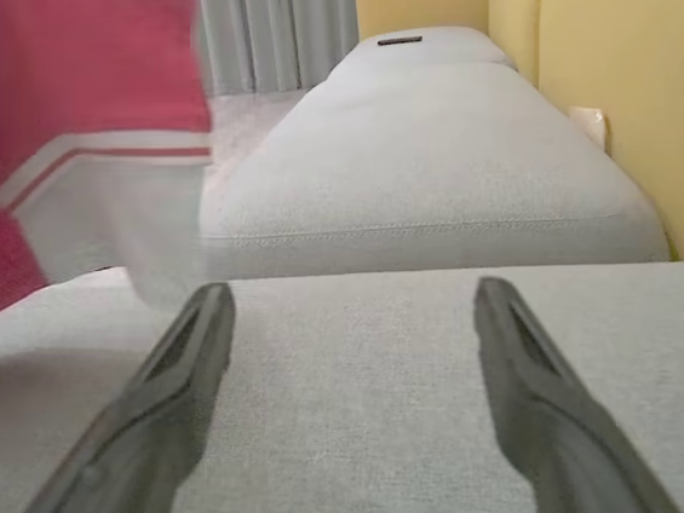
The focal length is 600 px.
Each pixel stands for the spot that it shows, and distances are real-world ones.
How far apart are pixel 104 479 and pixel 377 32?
304.2 cm

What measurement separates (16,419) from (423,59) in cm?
150.6

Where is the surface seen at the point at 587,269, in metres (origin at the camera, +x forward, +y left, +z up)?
(0.448, -0.185, -0.010)

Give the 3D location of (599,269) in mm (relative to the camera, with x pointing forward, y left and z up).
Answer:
(446, -194, -9)

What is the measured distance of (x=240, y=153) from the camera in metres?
2.474

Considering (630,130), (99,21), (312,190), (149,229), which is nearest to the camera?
(99,21)

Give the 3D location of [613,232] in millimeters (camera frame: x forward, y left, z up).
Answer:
(637, -291, 25)

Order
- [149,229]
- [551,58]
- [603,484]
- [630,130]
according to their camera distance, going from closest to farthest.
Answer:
[603,484] → [149,229] → [630,130] → [551,58]

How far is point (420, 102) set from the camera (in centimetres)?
107.0

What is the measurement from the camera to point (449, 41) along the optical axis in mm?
2028

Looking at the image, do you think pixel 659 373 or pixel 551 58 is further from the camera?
pixel 551 58

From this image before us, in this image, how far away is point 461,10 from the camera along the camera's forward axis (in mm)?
2754

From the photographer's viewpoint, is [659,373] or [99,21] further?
[659,373]

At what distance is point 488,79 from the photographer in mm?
1286

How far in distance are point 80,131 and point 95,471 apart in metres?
0.244

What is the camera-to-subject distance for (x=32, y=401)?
0.341 metres

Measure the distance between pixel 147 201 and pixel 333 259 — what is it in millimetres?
383

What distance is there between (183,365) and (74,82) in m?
0.229

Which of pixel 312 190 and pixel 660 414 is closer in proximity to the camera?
pixel 660 414

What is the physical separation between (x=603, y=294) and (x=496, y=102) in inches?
28.78

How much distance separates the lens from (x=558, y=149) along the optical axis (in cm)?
79.4

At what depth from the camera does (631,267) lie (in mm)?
450

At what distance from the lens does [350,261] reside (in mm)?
661
